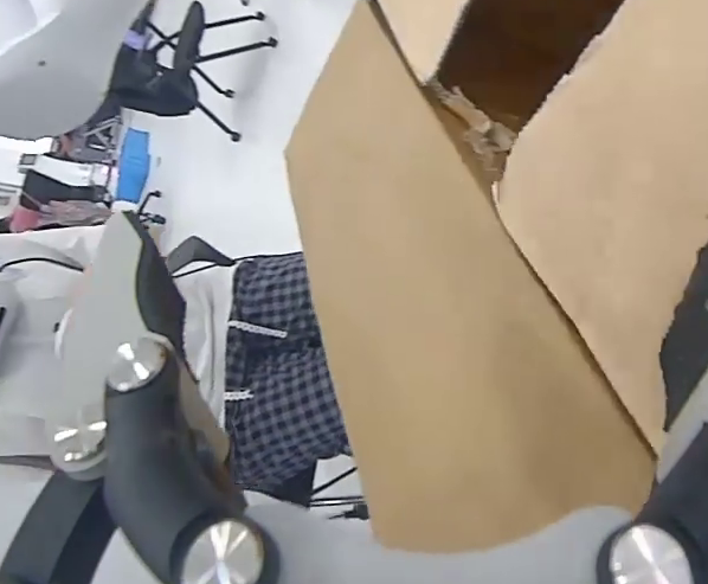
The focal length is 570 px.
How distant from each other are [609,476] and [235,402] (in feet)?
2.768

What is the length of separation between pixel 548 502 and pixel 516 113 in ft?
0.535

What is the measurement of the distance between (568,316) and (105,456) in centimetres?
12.0

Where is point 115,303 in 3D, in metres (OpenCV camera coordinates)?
(-0.040, 0.001, 0.104)

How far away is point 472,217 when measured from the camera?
0.669 ft

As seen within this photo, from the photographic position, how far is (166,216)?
13.775 feet

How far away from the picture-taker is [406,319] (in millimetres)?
234

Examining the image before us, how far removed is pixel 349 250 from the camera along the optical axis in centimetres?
28.2

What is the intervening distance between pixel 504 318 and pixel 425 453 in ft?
0.203

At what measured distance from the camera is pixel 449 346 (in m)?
0.209

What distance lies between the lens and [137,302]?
0.338 feet

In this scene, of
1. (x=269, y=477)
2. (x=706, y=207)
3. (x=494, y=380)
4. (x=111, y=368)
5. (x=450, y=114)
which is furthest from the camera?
(x=269, y=477)

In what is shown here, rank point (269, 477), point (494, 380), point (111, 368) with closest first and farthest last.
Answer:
point (111, 368)
point (494, 380)
point (269, 477)

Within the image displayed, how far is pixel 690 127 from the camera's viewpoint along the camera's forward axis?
0.120 meters

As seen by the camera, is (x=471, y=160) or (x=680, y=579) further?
(x=471, y=160)

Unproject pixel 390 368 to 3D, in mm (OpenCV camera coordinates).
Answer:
(13, 31, 241)

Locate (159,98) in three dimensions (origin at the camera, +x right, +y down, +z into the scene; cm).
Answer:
(-102.0, -98.7, 297.9)

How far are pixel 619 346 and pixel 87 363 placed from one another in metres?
0.117

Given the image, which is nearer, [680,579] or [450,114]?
[680,579]

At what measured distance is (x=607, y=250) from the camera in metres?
0.144

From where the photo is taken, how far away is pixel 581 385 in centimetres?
15.5

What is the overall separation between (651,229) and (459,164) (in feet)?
0.311

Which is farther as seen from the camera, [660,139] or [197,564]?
[660,139]
